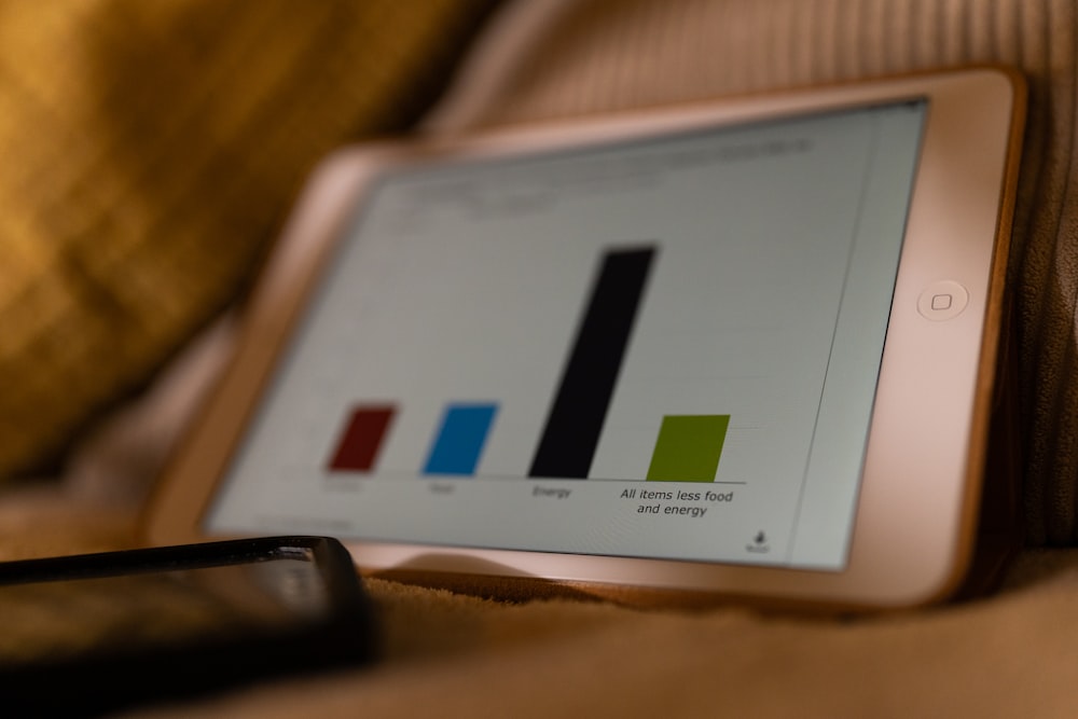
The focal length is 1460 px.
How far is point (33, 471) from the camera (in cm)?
44.2
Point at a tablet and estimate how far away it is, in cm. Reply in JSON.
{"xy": [637, 354], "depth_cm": 33.0}
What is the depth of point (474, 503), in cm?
32.4
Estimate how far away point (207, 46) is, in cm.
42.3
